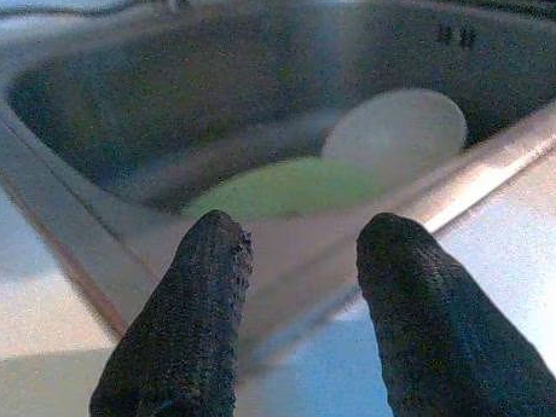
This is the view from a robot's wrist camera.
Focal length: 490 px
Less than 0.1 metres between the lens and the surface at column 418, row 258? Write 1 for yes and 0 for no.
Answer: 1
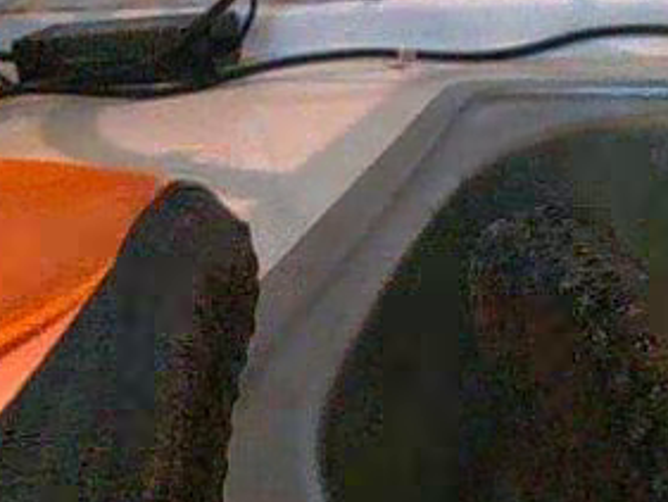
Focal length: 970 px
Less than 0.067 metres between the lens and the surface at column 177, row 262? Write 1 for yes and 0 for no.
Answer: 0
